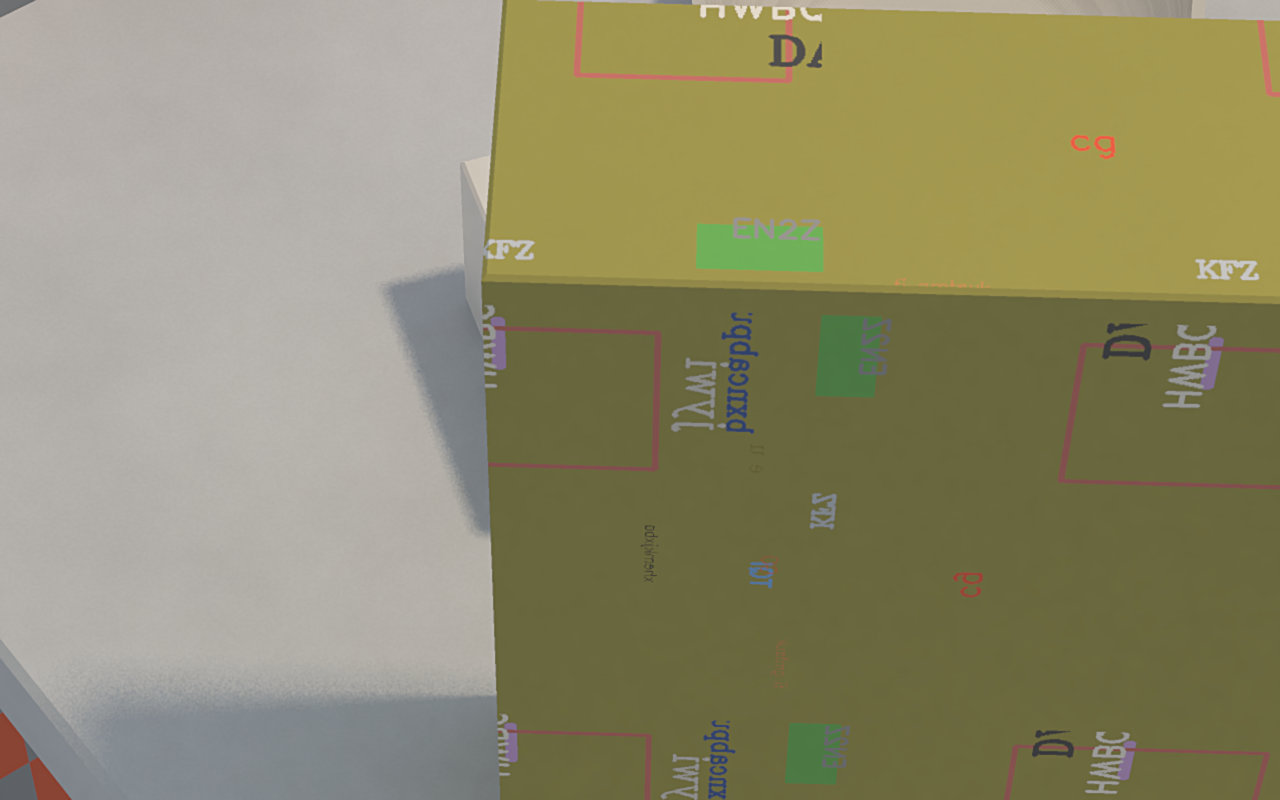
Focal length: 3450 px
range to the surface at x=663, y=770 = 24 inches
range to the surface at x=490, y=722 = 28 inches
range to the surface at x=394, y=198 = 31 inches
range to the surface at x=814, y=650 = 23 inches
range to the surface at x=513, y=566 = 22 inches
